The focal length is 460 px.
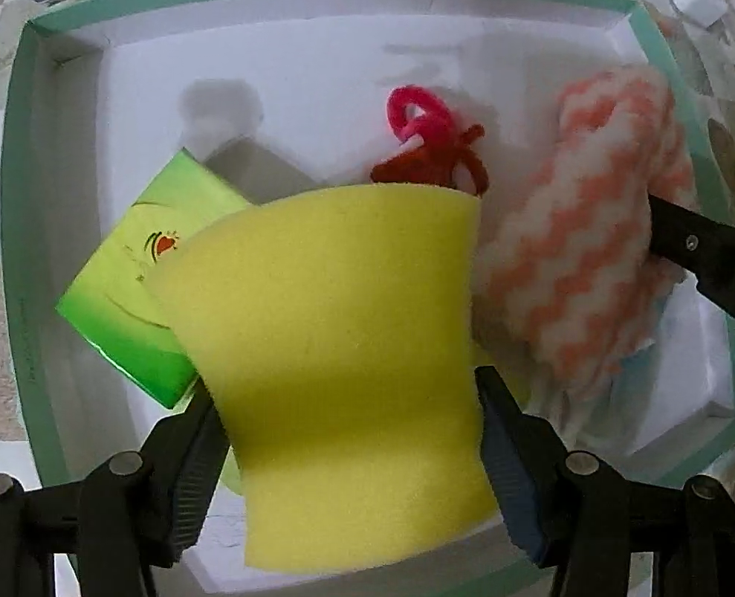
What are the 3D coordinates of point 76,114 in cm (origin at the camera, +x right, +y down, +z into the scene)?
(-10.9, -6.7, 13.5)

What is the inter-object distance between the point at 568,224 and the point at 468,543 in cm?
12.1

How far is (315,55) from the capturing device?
0.158m

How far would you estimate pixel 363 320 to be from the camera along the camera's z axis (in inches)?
3.77

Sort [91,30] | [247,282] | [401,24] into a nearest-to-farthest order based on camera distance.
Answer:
[247,282] < [91,30] < [401,24]

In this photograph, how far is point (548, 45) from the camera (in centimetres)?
18.6

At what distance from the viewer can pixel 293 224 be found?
0.306 ft

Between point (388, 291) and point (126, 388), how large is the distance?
3.79 inches

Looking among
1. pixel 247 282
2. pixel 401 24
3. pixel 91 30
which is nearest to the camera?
pixel 247 282

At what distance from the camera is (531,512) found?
7.2 centimetres

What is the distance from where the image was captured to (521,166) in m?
0.174

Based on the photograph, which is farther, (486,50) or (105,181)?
(486,50)

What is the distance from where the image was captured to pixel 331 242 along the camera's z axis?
94mm

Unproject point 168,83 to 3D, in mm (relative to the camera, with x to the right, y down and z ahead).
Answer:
(-74, -79, 144)

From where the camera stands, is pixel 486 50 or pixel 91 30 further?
pixel 486 50

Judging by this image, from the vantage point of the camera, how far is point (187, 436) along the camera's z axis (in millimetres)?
85

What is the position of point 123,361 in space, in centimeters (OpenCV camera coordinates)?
(-6.7, 1.9, 11.3)

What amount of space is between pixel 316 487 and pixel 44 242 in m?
0.119

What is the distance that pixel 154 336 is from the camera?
11.4 cm

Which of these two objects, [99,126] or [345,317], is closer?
[345,317]

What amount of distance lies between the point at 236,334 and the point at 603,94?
0.158 m

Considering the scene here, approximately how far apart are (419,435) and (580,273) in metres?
0.073
